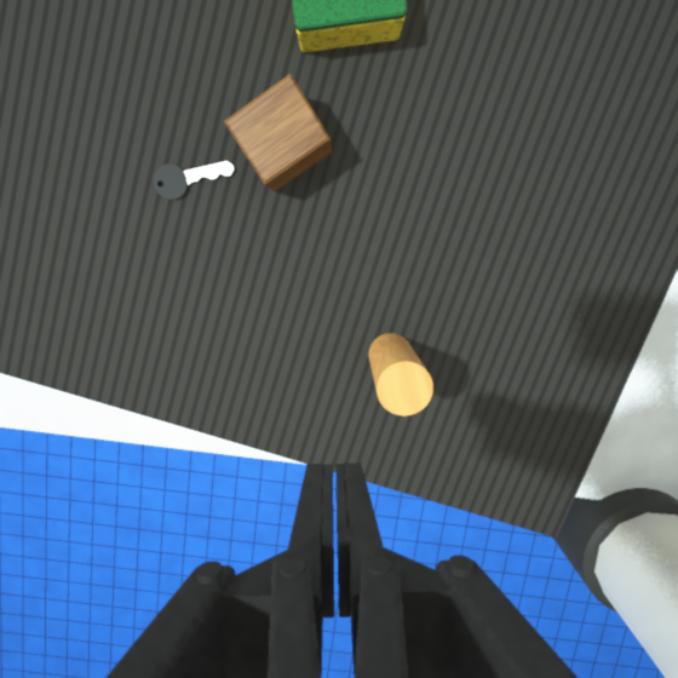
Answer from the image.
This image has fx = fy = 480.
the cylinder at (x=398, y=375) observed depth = 9.8 inches.
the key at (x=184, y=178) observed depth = 11.9 inches.
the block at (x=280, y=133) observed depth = 10.3 inches.
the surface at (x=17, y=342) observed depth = 12.9 inches.
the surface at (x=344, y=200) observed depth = 12.1 inches.
